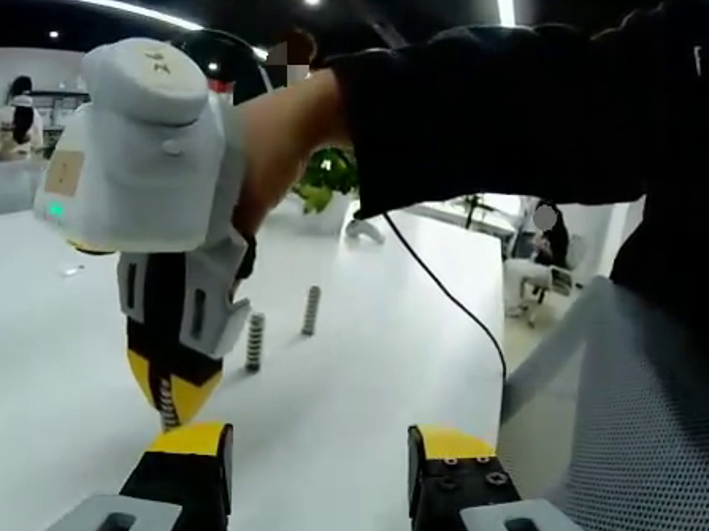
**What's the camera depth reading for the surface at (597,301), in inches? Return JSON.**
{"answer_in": 11.2}

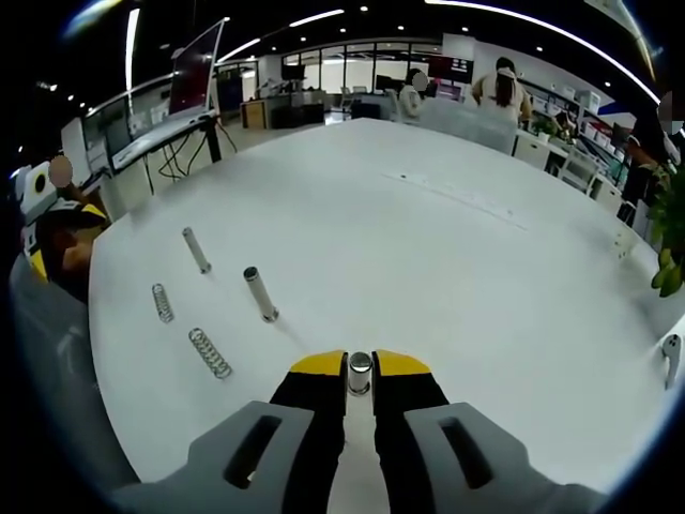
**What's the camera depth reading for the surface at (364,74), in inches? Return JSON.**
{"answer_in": 153.8}

